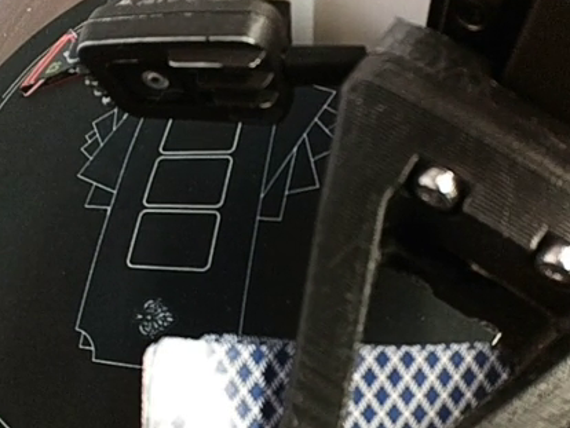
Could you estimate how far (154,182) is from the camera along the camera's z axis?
25.2cm

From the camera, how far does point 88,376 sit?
19.9 cm

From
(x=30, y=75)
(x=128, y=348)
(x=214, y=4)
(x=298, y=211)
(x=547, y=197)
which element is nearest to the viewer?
(x=547, y=197)

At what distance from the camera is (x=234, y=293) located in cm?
21.0

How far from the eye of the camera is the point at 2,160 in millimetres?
287

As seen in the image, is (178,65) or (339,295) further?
(178,65)

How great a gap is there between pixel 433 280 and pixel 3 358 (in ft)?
0.739

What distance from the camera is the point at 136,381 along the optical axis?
194 mm

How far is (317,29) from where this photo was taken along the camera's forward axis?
0.104 m

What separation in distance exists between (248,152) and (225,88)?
0.150 meters

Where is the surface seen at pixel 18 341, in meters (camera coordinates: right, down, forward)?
(-0.143, 0.063, 0.213)

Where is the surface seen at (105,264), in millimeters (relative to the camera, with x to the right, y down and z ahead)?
(-94, 25, 229)

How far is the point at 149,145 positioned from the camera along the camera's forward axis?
0.268m

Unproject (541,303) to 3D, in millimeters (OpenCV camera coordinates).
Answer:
(43, 14, 68)

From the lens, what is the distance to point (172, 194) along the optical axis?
24.6 centimetres

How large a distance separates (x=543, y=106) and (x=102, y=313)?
8.31 inches

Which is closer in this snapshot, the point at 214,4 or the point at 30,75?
the point at 214,4

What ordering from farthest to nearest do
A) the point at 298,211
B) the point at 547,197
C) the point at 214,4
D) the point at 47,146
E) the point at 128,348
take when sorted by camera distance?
the point at 47,146 > the point at 298,211 > the point at 128,348 > the point at 214,4 > the point at 547,197

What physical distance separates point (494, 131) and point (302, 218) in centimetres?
16.8

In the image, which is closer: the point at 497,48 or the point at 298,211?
the point at 497,48

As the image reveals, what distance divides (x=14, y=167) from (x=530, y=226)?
0.314 m

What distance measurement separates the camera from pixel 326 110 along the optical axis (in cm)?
26.1

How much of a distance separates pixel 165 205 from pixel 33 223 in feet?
0.291
